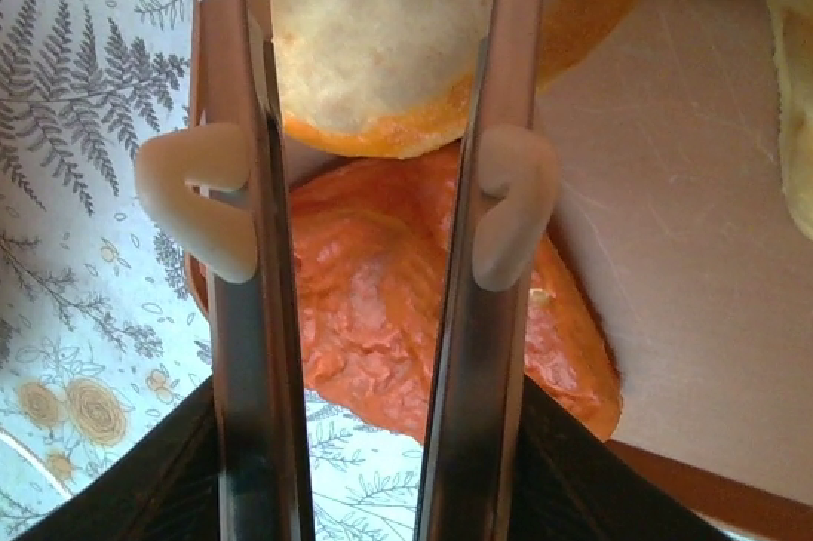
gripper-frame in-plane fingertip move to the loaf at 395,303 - Right 0.4 inches, then down 0.9 inches
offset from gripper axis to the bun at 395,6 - Right 0.3 inches, then up 2.1 inches
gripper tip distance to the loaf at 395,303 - 2.5 inches
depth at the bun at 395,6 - 5.1 inches
